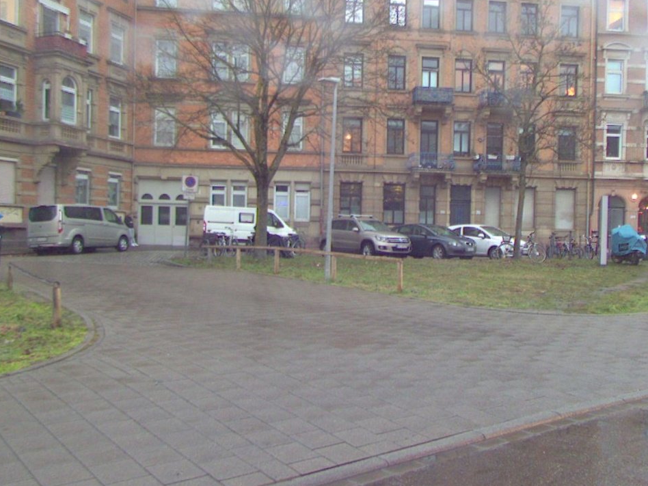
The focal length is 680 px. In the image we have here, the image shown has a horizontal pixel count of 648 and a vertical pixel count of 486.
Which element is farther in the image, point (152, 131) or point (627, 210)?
point (627, 210)

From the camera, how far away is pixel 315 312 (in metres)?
10.6

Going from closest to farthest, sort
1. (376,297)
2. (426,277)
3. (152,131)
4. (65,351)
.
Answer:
(65,351), (376,297), (426,277), (152,131)

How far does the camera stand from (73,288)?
1350 cm

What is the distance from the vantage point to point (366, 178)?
38.3 metres

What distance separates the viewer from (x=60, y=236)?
2649 centimetres

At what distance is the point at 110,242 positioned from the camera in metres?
29.1

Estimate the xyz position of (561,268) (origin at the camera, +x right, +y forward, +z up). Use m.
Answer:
(7.64, 21.77, -0.77)

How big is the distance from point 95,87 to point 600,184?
28.7 m

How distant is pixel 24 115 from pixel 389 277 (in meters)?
20.4

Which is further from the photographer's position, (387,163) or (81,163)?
(387,163)

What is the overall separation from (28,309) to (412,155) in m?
30.2

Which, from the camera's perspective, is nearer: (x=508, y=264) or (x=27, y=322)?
(x=27, y=322)

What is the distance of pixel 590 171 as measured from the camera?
1563 inches

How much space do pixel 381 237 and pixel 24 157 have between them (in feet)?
53.4

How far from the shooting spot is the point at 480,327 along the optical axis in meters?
9.46

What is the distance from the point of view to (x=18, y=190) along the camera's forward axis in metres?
29.4

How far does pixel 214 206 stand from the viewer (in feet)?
110

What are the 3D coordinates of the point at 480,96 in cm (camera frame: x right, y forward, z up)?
(899, 3887, 810)

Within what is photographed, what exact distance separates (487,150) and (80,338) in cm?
3393

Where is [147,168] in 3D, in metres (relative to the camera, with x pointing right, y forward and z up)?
(-9.61, 36.94, 3.91)

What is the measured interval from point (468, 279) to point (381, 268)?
378cm

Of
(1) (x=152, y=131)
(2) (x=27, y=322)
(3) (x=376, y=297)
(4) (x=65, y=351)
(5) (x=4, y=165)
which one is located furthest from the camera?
(1) (x=152, y=131)
